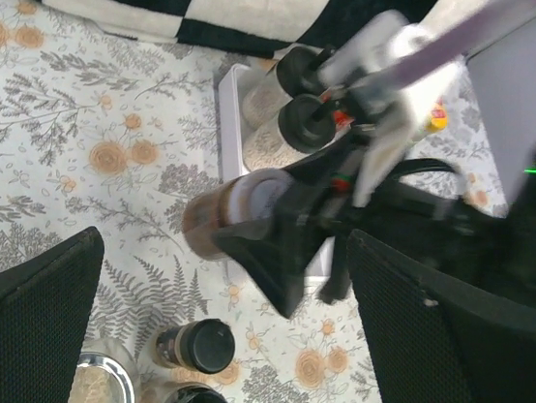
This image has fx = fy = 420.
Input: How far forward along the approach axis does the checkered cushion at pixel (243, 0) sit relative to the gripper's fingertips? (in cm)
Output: 37.0 centimeters.
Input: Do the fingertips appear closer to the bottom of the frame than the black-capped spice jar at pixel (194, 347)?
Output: No.
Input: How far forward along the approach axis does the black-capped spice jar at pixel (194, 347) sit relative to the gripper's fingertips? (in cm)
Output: 2.7 centimeters.
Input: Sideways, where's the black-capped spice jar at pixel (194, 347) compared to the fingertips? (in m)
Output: Best guess: 0.026 meters left.
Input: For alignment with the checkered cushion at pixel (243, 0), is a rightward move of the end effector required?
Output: yes
